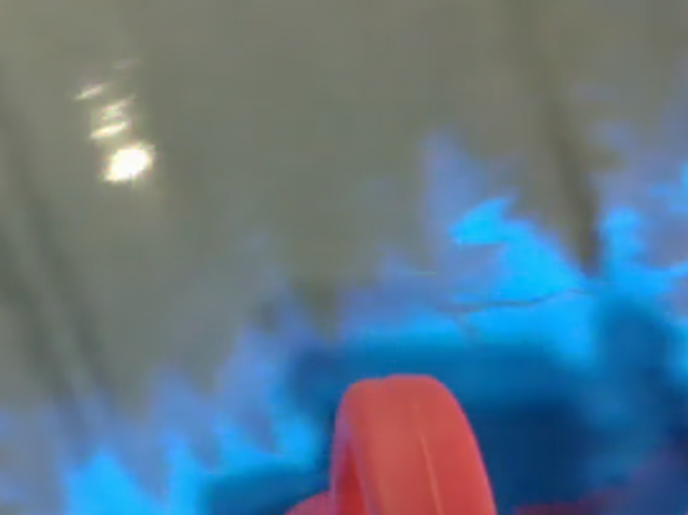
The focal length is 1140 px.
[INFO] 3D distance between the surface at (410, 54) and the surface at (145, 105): 105 millimeters.
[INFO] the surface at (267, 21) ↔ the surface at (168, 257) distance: 99 millimeters.
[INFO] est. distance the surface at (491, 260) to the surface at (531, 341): 37 millimeters.
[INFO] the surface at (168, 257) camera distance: 445 millimeters.
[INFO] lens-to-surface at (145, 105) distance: 441 millimeters.
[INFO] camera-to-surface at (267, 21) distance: 447 millimeters.
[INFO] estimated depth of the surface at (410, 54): 456 millimeters.
